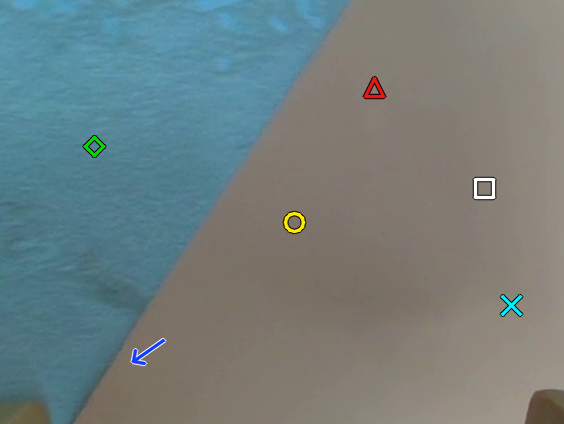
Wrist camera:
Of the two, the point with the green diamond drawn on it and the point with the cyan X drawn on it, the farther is the point with the cyan X drawn on it.
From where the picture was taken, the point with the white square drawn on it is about 113 mm away.
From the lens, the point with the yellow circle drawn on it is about 103 mm away.
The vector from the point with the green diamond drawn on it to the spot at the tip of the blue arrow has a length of 38 mm.
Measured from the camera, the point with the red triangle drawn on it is 105 mm away.
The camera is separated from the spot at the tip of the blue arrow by 98 mm.
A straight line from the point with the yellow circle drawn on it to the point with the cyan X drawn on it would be 51 mm long.
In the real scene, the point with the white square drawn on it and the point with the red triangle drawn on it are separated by 31 mm, point to point.
